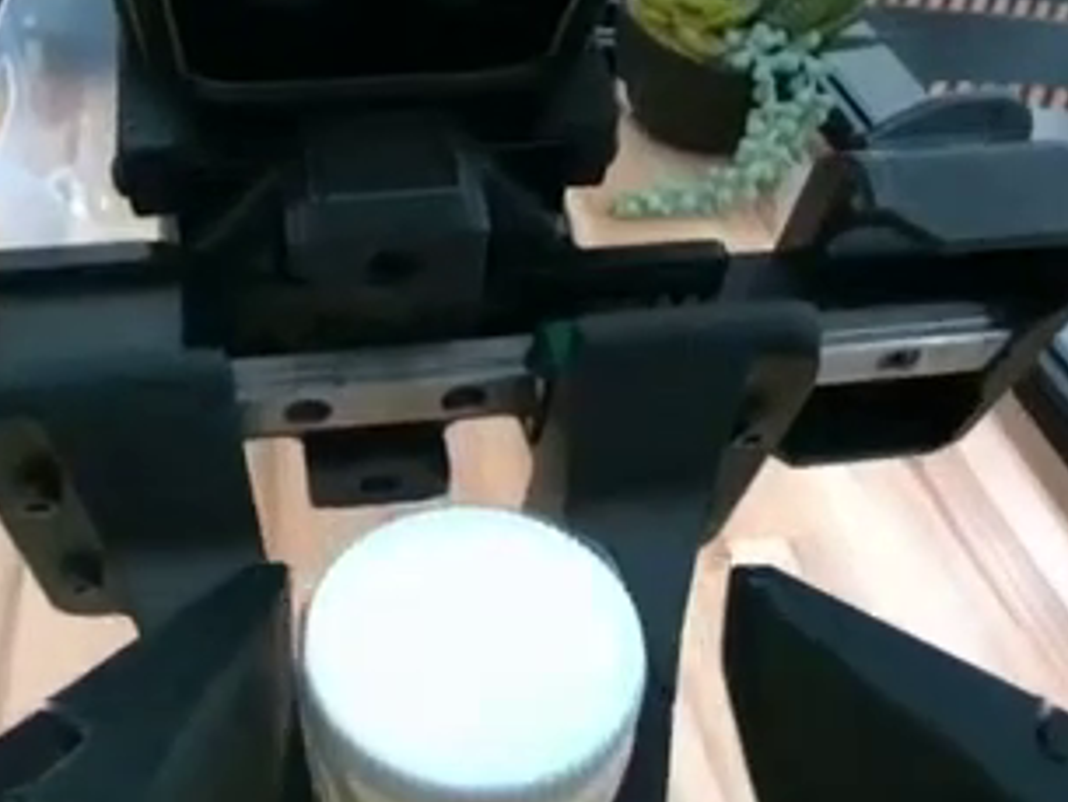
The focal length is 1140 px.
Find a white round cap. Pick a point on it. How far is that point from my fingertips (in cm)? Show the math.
Where the fingertips would meet: at (528, 608), depth ~ 10.9 cm
White round cap: at (474, 663), depth ~ 9.0 cm
Ahead = object depth - fingertip depth = 9.0 - 10.9 = -1.9 cm
Right of the fingertips ~ -0.6 cm
Down from the fingertips ~ 0.1 cm
Distance = sqrt(ahead**2 + right**2 + down**2) = sqrt((-1.9)**2 + (-0.6)**2 + 0.1**2) = 2.0 cm
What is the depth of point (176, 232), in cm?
14.4
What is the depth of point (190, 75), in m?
0.131
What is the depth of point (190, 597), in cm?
13.5
